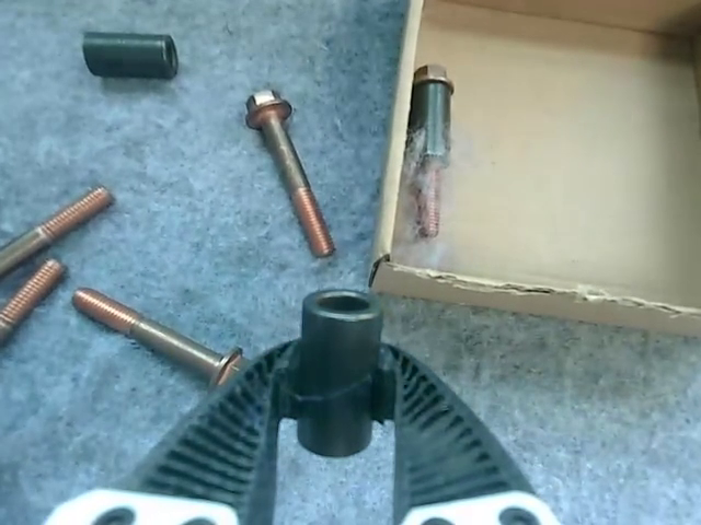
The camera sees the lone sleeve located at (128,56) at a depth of 21.1 centimetres.
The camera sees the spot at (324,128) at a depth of 22.4 centimetres.
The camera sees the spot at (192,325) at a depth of 19.7 centimetres.
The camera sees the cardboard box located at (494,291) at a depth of 16.4 centimetres.
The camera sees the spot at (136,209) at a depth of 20.8 centimetres.
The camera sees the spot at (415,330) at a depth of 20.3 centimetres.
